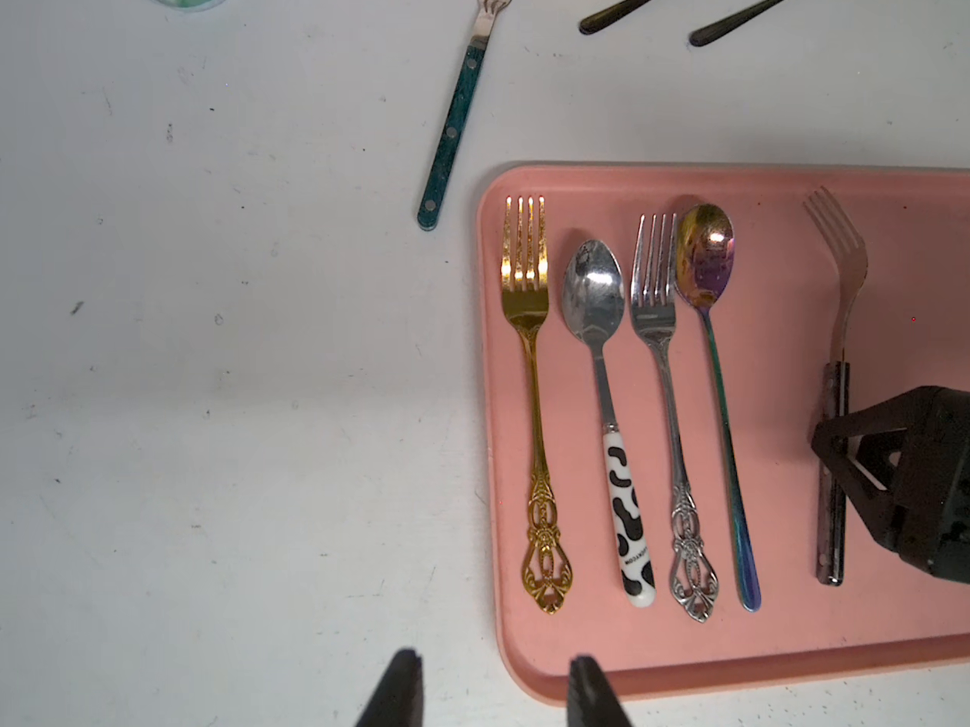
If the teal-handled fork located at <459, 105> and the dark-handled fork located at <850, 272> swapped places, which way would the dark-handled fork located at <850, 272> have to move across the image, left or right?
1: left
2: right
1
If the picture were gradually cropped from its right side, which of the dark-handled fork located at <850, 272> or the teal-handled fork located at <459, 105> would survive longer?
1: the teal-handled fork
2: the dark-handled fork
1
Trimming the picture strip by strip from its top, does the dark-handled fork located at <850, 272> survive longer than the teal-handled fork located at <459, 105>?
1: yes
2: no
1
